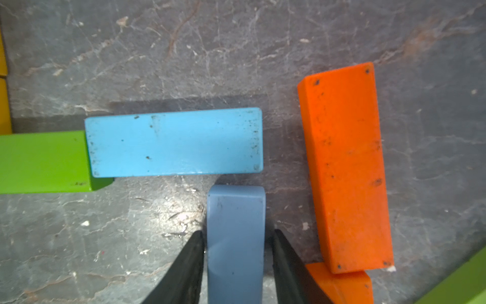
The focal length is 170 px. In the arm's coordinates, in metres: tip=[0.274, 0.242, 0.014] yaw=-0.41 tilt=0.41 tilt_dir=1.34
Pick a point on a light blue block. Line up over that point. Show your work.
Light blue block: at (174, 142)
Spot straight below the gripper: (240, 244)
Offset right in the picture ≈ -0.033 m
Offset up in the picture ≈ 0.053 m
Picture right, in the arm's axes = (cos(yaw), sin(yaw)) = (cos(-0.41), sin(-0.41)) = (0.917, -0.399)
Picture up, in the arm's axes = (-sin(yaw), cos(yaw)) = (0.399, 0.917)
Move = offset right * picture right + offset up * picture up = -0.033 * (0.917, -0.399) + 0.053 * (0.399, 0.917) = (-0.009, 0.062) m
New position = tip + move = (0.274, 0.242) + (-0.009, 0.062) = (0.265, 0.304) m
Distance to move = sqrt((-0.009)^2 + 0.062^2) = 0.063 m
Lined up already (within 0.02 m)? 0.063 >= 0.02, so no
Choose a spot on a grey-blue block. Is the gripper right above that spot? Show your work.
Grey-blue block: at (237, 208)
Spot straight below the gripper: (240, 244)
Offset right in the picture ≈ -0.001 m
Offset up in the picture ≈ 0.022 m
Picture right, in the arm's axes = (cos(yaw), sin(yaw)) = (cos(-0.41), sin(-0.41)) = (0.917, -0.399)
Picture up, in the arm's axes = (-sin(yaw), cos(yaw)) = (0.399, 0.917)
Move = offset right * picture right + offset up * picture up = -0.001 * (0.917, -0.399) + 0.022 * (0.399, 0.917) = (0.008, 0.021) m
New position = tip + move = (0.274, 0.242) + (0.008, 0.021) = (0.282, 0.263) m
Distance to move = sqrt(0.008^2 + 0.021^2) = 0.022 m
Lined up (within 0.02 m)? 0.022 >= 0.02, so no
